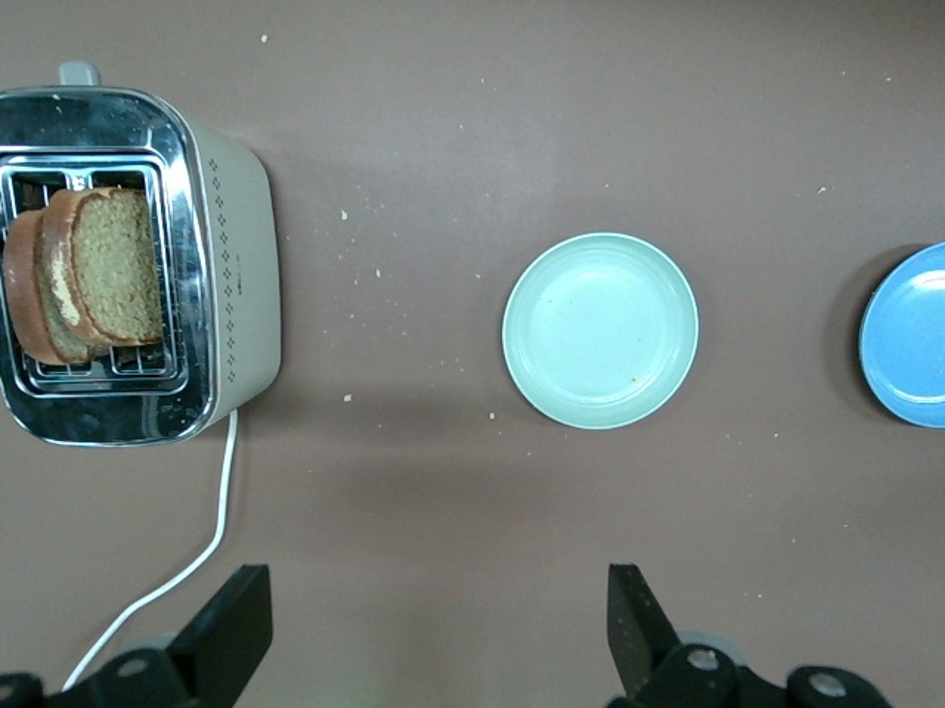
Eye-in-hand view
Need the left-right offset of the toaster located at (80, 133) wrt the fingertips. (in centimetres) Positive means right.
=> -25.0
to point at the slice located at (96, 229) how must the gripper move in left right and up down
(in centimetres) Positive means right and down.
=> [-23.4, -12.8]
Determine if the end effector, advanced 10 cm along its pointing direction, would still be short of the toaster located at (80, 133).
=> yes
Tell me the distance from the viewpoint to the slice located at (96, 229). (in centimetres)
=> 36.3
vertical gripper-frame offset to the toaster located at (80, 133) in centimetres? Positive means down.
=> -19.2
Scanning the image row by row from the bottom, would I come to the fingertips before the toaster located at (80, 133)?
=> yes
